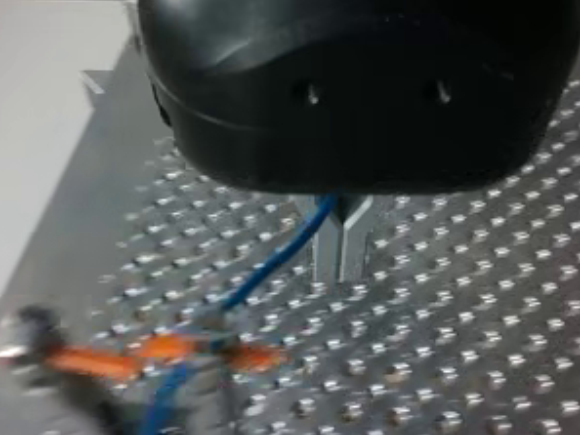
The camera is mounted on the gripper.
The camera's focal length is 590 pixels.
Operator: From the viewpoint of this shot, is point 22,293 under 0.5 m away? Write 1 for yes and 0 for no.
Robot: 1
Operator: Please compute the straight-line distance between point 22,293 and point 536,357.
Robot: 0.243 m
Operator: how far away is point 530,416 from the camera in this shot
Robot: 0.245 m
